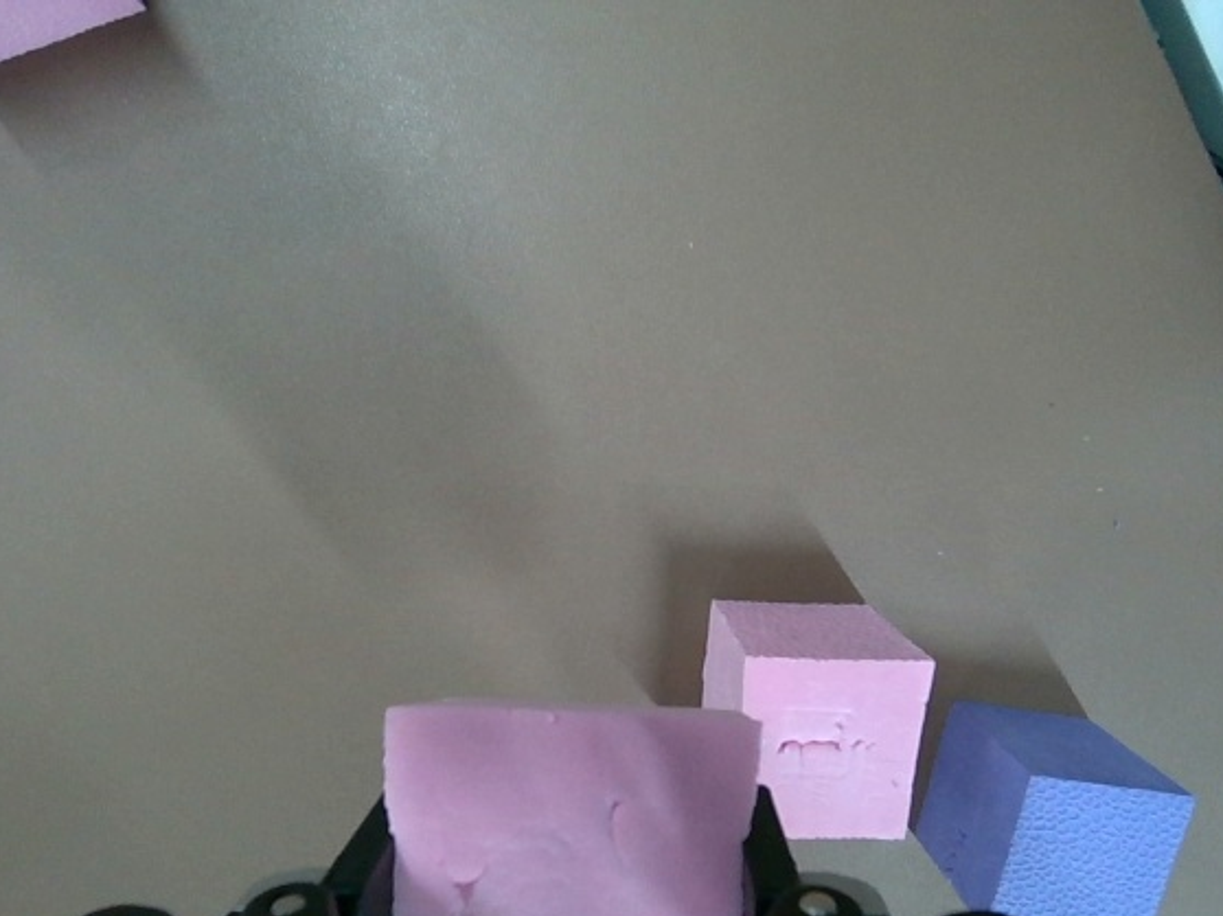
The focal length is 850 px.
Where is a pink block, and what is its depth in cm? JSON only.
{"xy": [833, 680], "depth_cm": 26.2}
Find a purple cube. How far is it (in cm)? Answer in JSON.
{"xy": [1048, 822], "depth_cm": 27.7}
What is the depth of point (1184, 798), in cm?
28.0
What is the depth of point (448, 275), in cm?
28.4
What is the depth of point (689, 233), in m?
0.287
